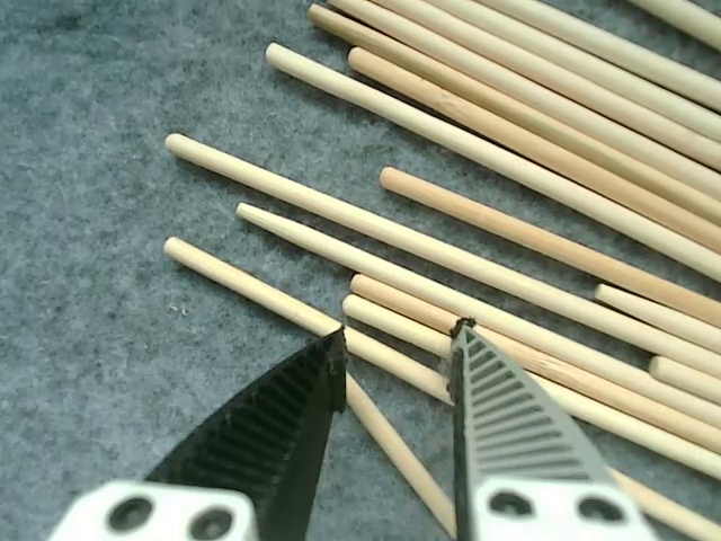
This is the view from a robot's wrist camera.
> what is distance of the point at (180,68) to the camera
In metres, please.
0.144
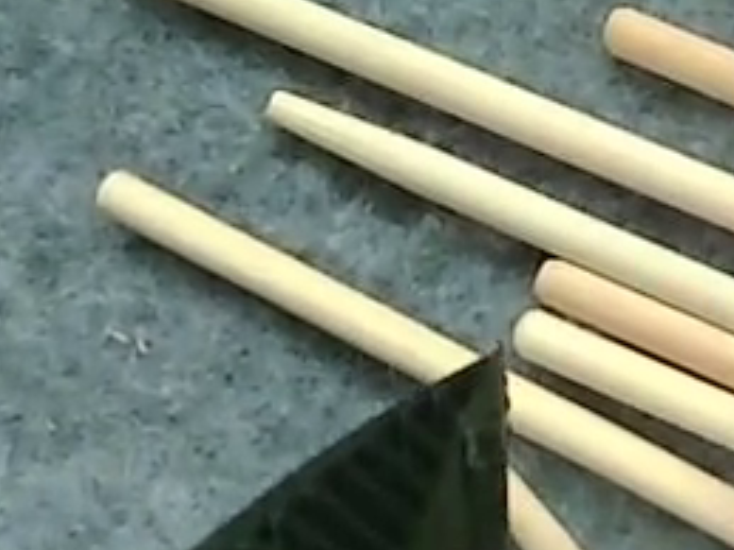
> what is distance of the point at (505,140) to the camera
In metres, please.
0.146
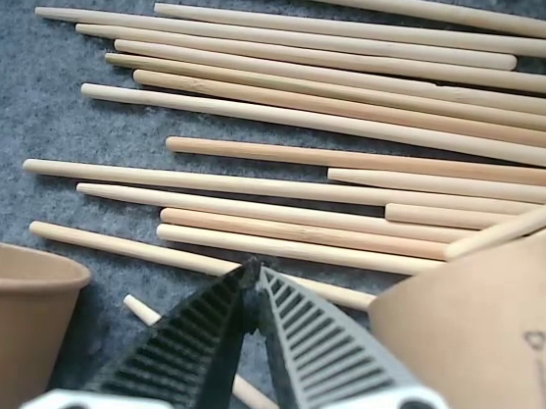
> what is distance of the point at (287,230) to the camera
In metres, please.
0.149
